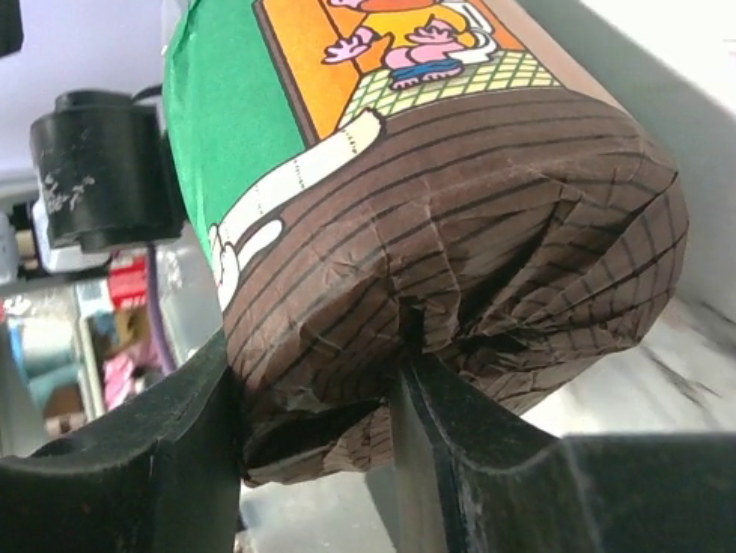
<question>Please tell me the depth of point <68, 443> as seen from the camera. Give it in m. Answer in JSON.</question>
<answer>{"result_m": 0.073}</answer>
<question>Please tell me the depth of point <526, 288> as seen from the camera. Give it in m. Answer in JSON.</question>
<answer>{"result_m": 0.107}</answer>
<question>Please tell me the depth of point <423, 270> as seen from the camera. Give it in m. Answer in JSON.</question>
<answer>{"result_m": 0.091}</answer>
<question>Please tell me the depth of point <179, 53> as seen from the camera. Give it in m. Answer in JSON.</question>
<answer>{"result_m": 0.148}</answer>
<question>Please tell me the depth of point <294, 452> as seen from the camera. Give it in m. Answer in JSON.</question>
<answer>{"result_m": 0.119}</answer>
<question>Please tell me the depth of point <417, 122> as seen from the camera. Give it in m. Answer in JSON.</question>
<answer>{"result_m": 0.099}</answer>
